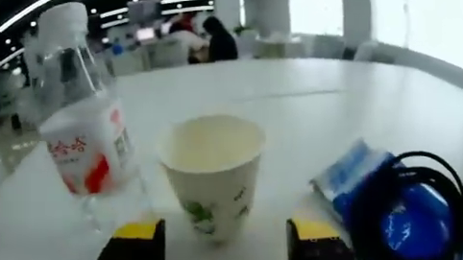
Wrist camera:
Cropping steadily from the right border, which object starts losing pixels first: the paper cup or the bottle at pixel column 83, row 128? the paper cup
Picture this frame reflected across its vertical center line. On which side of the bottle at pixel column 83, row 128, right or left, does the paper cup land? left
